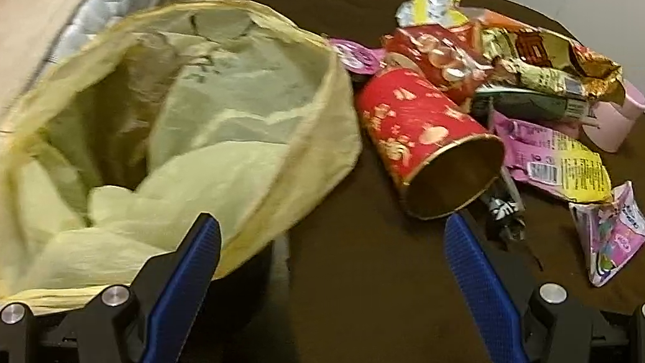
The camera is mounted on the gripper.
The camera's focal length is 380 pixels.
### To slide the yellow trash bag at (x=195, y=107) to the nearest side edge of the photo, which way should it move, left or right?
Left.

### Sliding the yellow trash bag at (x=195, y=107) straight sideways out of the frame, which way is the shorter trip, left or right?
Left.

